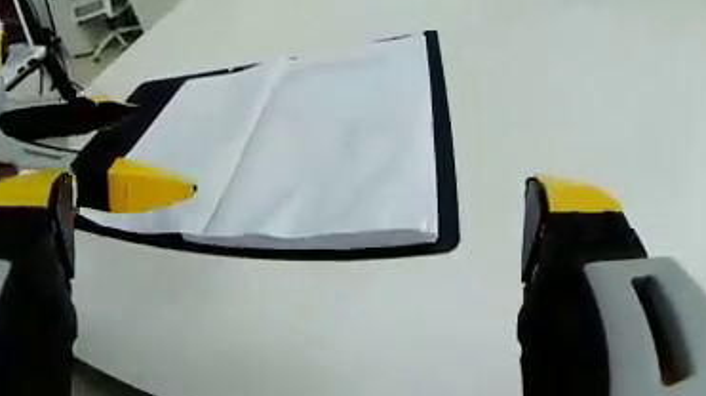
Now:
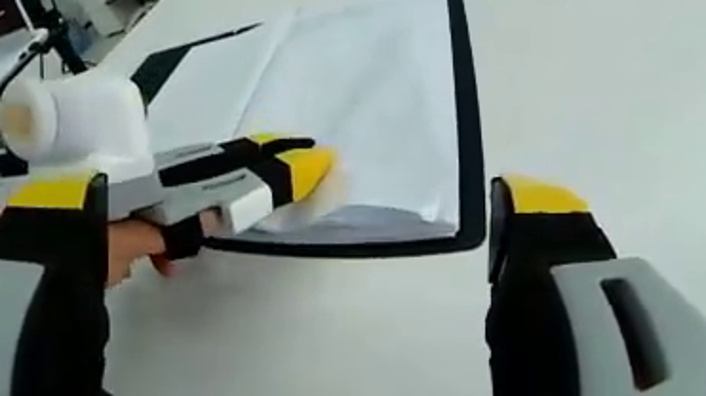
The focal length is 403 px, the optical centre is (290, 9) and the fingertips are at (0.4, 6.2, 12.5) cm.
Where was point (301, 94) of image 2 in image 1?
[298, 131]
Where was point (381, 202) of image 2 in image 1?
[376, 218]
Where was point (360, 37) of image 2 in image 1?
[351, 84]
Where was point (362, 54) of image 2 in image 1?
[353, 99]
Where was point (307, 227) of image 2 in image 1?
[309, 236]
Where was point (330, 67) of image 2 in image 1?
[324, 109]
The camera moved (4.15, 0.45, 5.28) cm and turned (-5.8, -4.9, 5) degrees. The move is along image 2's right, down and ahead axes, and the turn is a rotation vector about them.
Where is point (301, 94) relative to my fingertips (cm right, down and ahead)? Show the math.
In image 1: (298, 131)
Lens distortion: small
Corrected for the turn = (298, 131) rotated by (5.8, 4.9, -5) degrees = (341, 86)
Parallax in x = 341 - 301 = 40 px
Pixels from centre = 341 - 290 = 51 px
Depth = (focal length * move right - pixels from centre * move ahead) / parallax = (403 * 4.15 - 51 * 5.28) / 40 = (1672.45 - 269.28) / 40 = 1403.17 / 40 = 35.1 cm
Right of the camera = (x - centre x) * depth / focal length = (301 - 290) * 35.1 / 403 = 1.0 cm
Down from the camera = (y - centre y) * depth / focal length = (94 - 9) * 35.1 / 403 = 7.4 cm
Offset = (right, down, depth) - fingertips = (1.0, 7.4, 35.1) - (0.4, 6.2, 12.5) = (0.6, 1.2, 22.6) cm
Between the fingers? no
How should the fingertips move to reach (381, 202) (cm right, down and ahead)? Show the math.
In image 1: (376, 218)
Lens distortion: too large to triangulate
Depth by eye ~ 20.7 cm
Right of the camera ~ 5.2 cm
Down from the camera ~ 11.0 cm
Offset = (right, down, depth) - fingertips = (5.2, 11.0, 20.7) - (0.4, 6.2, 12.5) = (4.8, 4.8, 8.2) cm
Between the fingers? no
